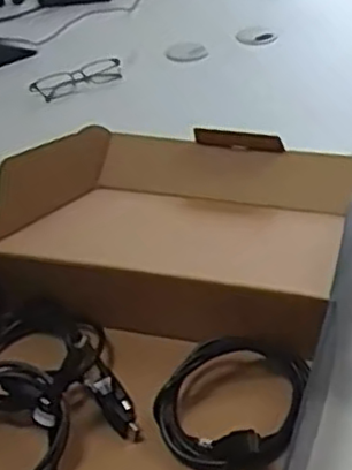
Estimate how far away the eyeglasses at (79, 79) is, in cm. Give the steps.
Edge pixels: (30, 92), (121, 63)
Physical size ≈ 14.2 cm
Apparent size = sqrt((121 - 30)^2 + (92 - 63)^2) = 96 px
Focal length ≈ 770 px
Depth = focal length * physical size / apparent size = 770 * 14.2 / 96 = 113.9 cm
